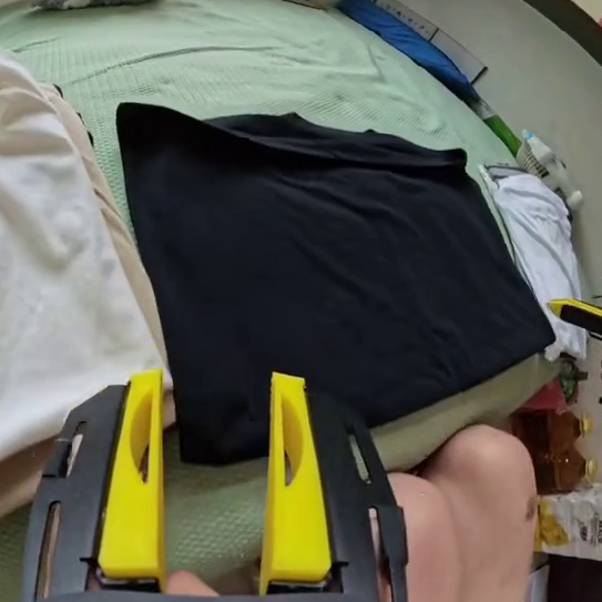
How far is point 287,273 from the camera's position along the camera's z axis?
0.370 meters

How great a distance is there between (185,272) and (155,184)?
0.425ft

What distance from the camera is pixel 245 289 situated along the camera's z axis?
1.117ft

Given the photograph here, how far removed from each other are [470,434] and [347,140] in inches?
20.05

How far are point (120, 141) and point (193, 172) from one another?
11.4cm

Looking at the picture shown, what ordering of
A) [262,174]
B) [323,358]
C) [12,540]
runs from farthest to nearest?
[262,174] > [323,358] > [12,540]

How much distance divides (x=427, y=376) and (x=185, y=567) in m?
0.361

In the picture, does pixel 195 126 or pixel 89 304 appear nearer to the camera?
pixel 89 304

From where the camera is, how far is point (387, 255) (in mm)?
437

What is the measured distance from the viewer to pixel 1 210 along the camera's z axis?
164 mm

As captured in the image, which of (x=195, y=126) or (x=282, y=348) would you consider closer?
(x=282, y=348)

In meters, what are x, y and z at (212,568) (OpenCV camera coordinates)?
(-0.077, 0.267, 0.225)

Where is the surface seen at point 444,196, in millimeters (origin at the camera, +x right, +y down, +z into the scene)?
(276, -208, 579)

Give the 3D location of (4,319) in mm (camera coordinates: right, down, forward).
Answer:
(-193, -2, 146)

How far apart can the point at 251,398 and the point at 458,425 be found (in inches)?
12.32

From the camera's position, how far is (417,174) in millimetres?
579

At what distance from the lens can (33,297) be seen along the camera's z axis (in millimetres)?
167

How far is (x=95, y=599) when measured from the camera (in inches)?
1.12

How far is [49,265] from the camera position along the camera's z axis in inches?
7.14

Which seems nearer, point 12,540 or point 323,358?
point 12,540

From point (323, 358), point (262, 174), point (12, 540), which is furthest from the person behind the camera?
point (262, 174)

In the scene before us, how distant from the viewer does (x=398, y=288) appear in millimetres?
419

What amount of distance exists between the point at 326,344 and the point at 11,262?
1.019 ft
